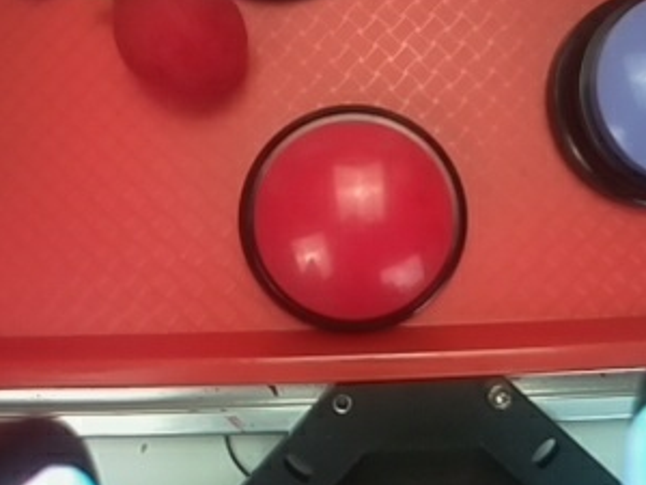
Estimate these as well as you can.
Input: Checking: how far is the red button at 349,214 from my camera right now (centimeters)? Tell me briefly.
Output: I'd estimate 24.2 centimeters.
Input: Estimate, in the real 3D scene, the distance from pixel 451,134 to the red button at 349,214. (in centimeters) Tell me briefly.
Output: 6.5 centimeters or so.
Input: Report the depth value at pixel 207,5. (in centimeters) Tell me briefly.
Output: Depth: 24.5 centimeters.
Input: What depth does the camera see pixel 578,363 at (centimeters)? Tell me briefly.
Output: Around 26.5 centimeters.
Input: Taking depth into account, what's the distance between pixel 614,354 and pixel 289,76 (centimeters)? Tell me briefly.
Output: Around 16.6 centimeters, point to point.
Input: Checking: how far is pixel 451,134 from my camera right now (centimeters)? Tell me briefly.
Output: 27.9 centimeters or so.
